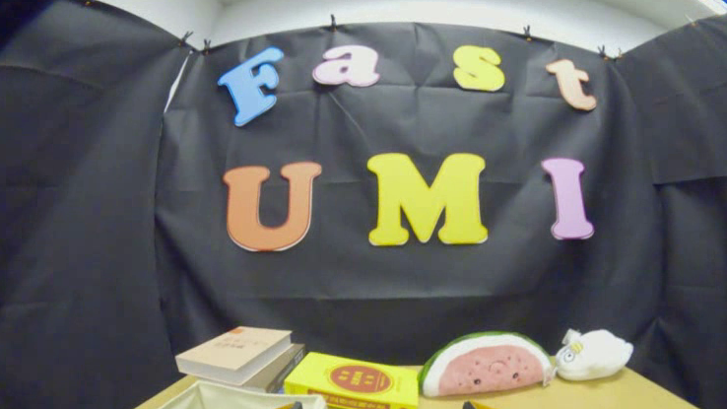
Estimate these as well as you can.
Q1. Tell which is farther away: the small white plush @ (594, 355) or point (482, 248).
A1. Point (482, 248) is the farther one.

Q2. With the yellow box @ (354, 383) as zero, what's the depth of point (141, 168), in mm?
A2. 410 millimetres more distance.

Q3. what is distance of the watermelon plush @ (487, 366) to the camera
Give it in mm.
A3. Its depth is about 524 millimetres.

